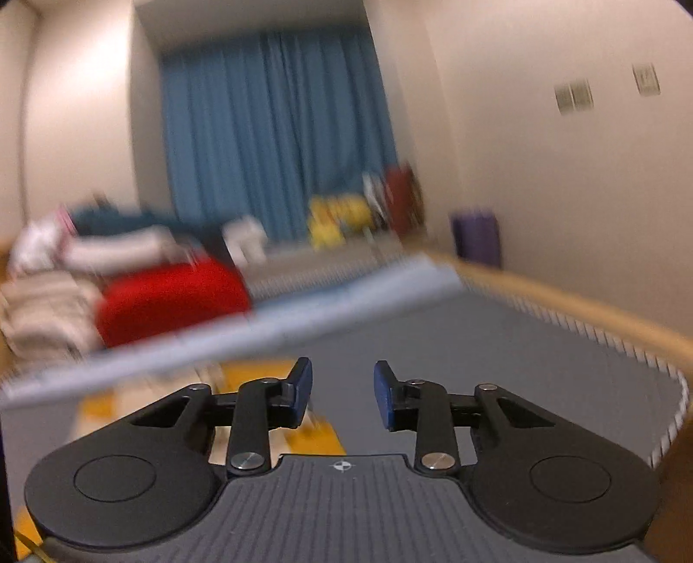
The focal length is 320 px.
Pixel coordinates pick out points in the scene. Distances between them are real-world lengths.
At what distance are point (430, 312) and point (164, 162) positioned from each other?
2019 mm

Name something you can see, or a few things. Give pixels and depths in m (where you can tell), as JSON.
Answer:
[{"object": "garment", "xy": [256, 372]}, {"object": "bare grey mat", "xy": [519, 354], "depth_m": 0.607}, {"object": "blue curtain", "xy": [277, 129], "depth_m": 2.034}, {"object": "purple case", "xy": [476, 238], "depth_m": 1.427}, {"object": "wooden rail", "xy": [584, 303]}]

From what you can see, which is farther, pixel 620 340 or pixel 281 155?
pixel 281 155

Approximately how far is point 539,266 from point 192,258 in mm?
1427

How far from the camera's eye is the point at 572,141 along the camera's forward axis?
85.0 cm

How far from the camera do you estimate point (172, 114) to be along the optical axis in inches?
70.96

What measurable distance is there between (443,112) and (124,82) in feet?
5.84

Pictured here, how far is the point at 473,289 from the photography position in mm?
1034

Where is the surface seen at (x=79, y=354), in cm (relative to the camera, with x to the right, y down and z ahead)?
(-97.5, 23.3, 85.6)

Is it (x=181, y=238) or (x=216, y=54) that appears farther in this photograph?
(x=216, y=54)

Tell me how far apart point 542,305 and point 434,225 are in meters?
0.96

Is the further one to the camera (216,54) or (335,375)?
(216,54)

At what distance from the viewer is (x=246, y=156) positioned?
79.69 inches

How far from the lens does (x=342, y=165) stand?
2210 mm

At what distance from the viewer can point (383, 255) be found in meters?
1.68

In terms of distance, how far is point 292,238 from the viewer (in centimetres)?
220.7

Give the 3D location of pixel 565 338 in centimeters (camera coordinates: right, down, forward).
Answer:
(50.0, 11.0, 61.6)

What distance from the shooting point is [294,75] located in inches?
77.47
